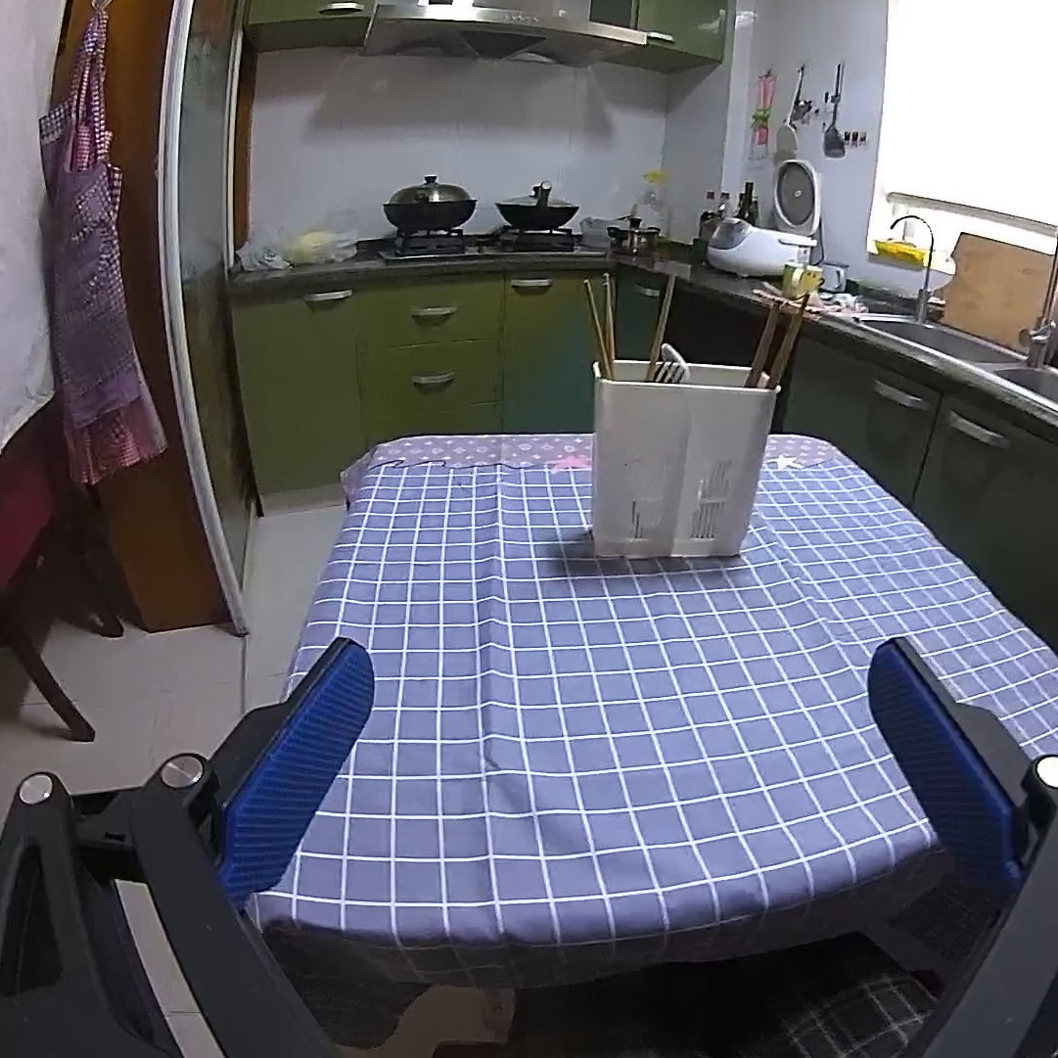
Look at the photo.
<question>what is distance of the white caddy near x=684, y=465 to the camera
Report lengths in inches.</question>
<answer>Its depth is about 18.9 in.</answer>
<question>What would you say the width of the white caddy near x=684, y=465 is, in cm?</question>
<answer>13.8 cm or so.</answer>
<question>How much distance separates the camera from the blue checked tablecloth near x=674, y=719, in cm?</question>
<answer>Roughly 35.7 cm.</answer>
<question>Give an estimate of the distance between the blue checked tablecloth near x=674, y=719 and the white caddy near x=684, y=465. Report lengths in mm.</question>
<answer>Straight line: 204 mm.</answer>
